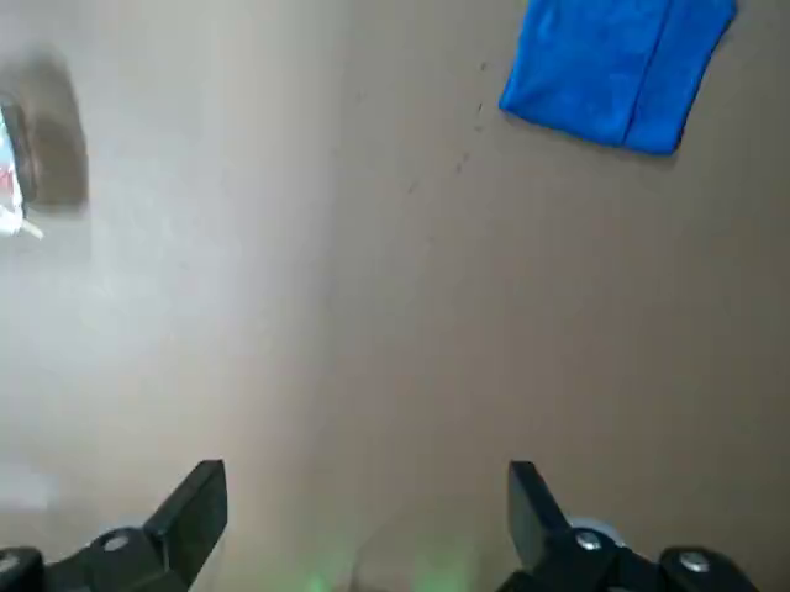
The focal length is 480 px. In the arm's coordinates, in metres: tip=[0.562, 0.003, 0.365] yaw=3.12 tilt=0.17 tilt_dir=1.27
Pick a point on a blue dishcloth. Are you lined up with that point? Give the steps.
Blue dishcloth: at (607, 73)
Spot straight below the gripper: (405, 255)
Error right in the picture ~ 0.185 m
Error up in the picture ~ 0.173 m
Picture right, in the arm's axes = (cos(yaw), sin(yaw)) = (cos(3.12), sin(3.12)) = (-1.000, 0.022)
Picture up, in the arm's axes = (-sin(yaw), cos(yaw)) = (-0.022, -1.000)
Move = error right * picture right + error up * picture up = 0.185 * (-1.000, 0.022) + 0.173 * (-0.022, -1.000) = (-0.189, -0.169) m
Goal = tip + move = (0.562, 0.003) + (-0.189, -0.169) = (0.373, -0.166) m
Distance to move = sqrt((-0.189)**2 + (-0.169)**2) = 0.254 m
Lined up (within 0.02 m)? 0.254 >= 0.02, so no
